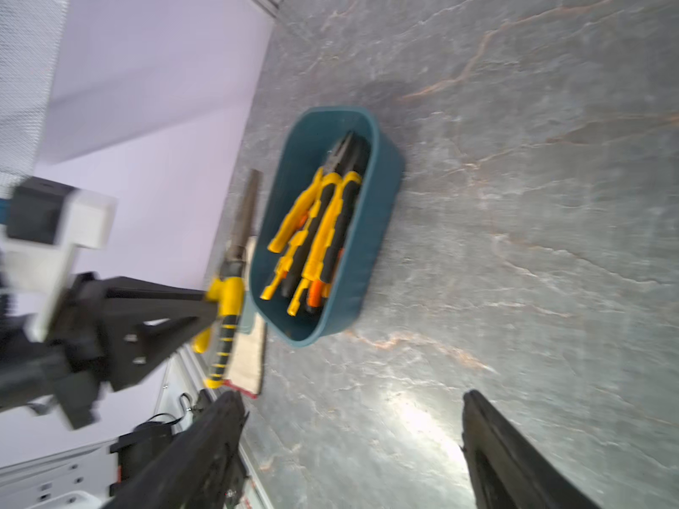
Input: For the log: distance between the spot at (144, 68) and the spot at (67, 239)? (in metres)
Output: 0.511 metres
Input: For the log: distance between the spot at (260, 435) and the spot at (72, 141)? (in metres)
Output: 0.563 metres
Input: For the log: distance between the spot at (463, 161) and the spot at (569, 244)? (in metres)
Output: 0.111 metres
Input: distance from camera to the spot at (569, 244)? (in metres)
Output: 0.206 metres
